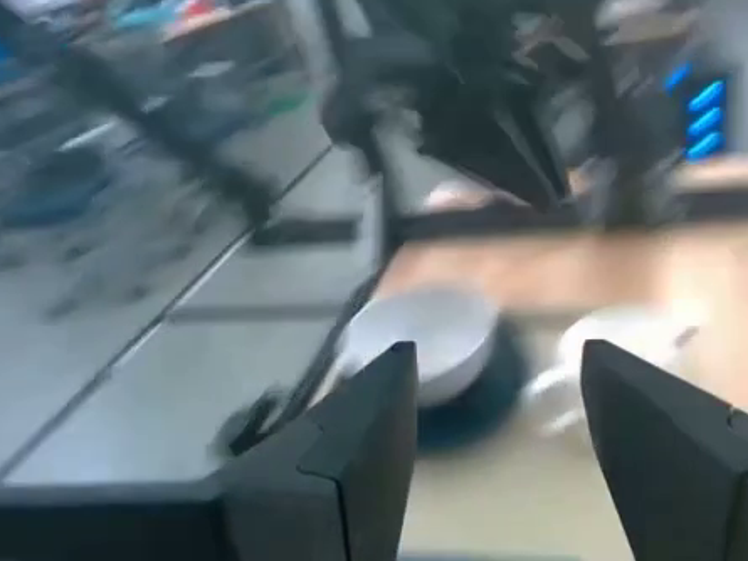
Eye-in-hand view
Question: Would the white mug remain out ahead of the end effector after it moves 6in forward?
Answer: yes

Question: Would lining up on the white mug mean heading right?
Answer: yes

